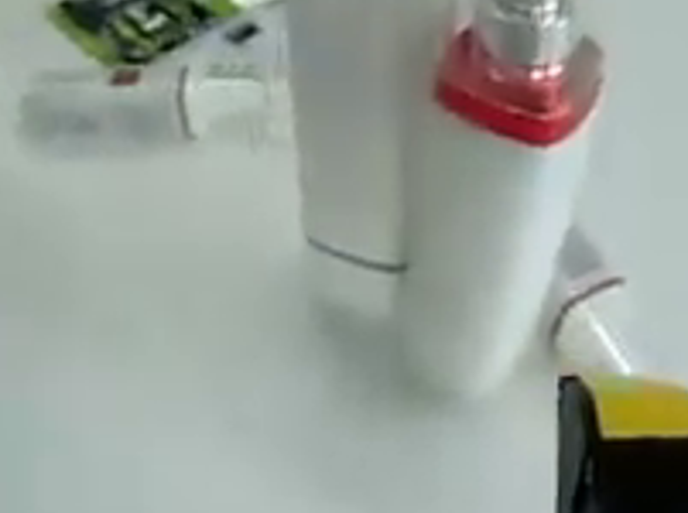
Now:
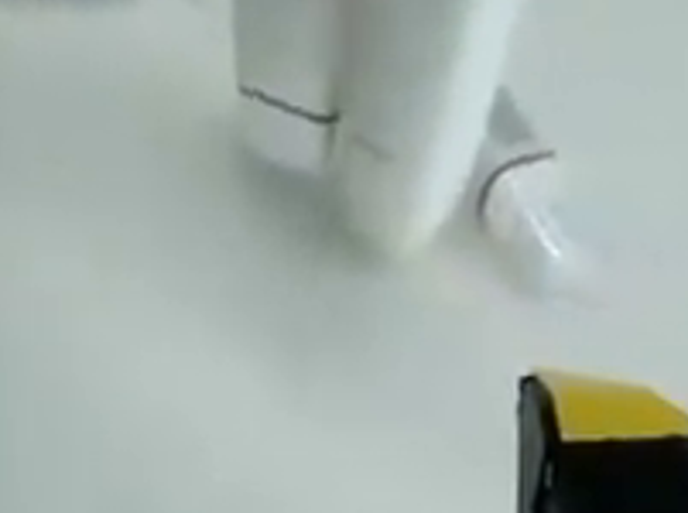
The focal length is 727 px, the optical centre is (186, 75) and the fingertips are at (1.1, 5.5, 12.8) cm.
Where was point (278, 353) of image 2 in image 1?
[343, 497]
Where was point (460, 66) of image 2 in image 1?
[530, 222]
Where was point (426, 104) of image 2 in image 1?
[496, 256]
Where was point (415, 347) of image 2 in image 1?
[490, 484]
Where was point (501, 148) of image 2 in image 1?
[571, 282]
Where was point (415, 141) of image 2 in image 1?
[486, 291]
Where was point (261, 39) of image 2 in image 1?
[328, 196]
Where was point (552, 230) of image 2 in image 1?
[624, 349]
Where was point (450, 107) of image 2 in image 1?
[520, 258]
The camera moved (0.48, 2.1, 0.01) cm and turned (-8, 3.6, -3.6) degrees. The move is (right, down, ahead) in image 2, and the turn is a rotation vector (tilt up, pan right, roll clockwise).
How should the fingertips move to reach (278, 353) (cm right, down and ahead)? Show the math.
Match in image 1: (343, 497)
Lens distortion: too large to triangulate
Depth: about 21.6 cm
Right of the camera: about 2.9 cm
Down from the camera: about 8.8 cm
From the fingertips = (right, down, depth) - fingertips = (2.9, 8.8, 21.6) - (1.1, 5.5, 12.8) = (1.8, 3.3, 8.8) cm
Between the fingers? no
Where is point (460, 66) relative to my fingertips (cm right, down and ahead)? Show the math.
Match in image 1: (530, 222)
Lens distortion: too large to triangulate
Depth: about 17.6 cm
Right of the camera: about 7.0 cm
Down from the camera: about -0.2 cm
From the fingertips = (right, down, depth) - fingertips = (7.0, -0.2, 17.6) - (1.1, 5.5, 12.8) = (5.9, -5.7, 4.8) cm
Between the fingers? no
